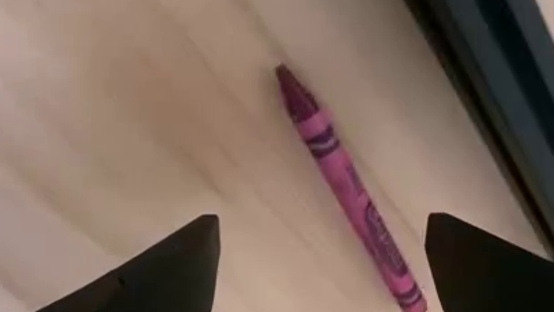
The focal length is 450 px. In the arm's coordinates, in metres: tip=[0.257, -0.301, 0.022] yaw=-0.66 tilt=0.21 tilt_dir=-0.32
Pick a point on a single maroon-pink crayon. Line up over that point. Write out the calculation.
Single maroon-pink crayon: at (347, 184)
Spot straight below the gripper: (305, 193)
Gap right in the image: about 0.005 m
Gap up in the image: about 0.009 m
Image right, in the arm's axes = (cos(yaw), sin(yaw)) = (cos(-0.66), sin(-0.66)) = (0.790, -0.613)
Image up, in the arm's axes = (-sin(yaw), cos(yaw)) = (0.613, 0.790)
Move = gap right * image right + gap up * image up = 0.005 * (0.790, -0.613) + 0.009 * (0.613, 0.790) = (0.009, 0.004) m
Target = tip + move = (0.257, -0.301) + (0.009, 0.004) = (0.266, -0.297) m
Length of the move = sqrt(0.009^2 + 0.004^2) = 0.010 m
Lined up to begin with (within 0.02 m)? 0.010 < 0.02, so yes
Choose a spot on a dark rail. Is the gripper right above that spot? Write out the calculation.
Dark rail: at (470, 82)
Spot straight below the gripper: (305, 193)
Gap right in the image: about 0.044 m
Gap up in the image: about 0.033 m
Image right, in the arm's axes = (cos(yaw), sin(yaw)) = (cos(-0.66), sin(-0.66)) = (0.790, -0.613)
Image up, in the arm's axes = (-sin(yaw), cos(yaw)) = (0.613, 0.790)
Move = gap right * image right + gap up * image up = 0.044 * (0.790, -0.613) + 0.033 * (0.613, 0.790) = (0.055, -0.001) m
Target = tip + move = (0.257, -0.301) + (0.055, -0.001) = (0.312, -0.302) m
Length of the move = sqrt(0.055^2 + (-0.001)^2) = 0.055 m
Lined up (within 0.02 m)? 0.055 >= 0.02, so no
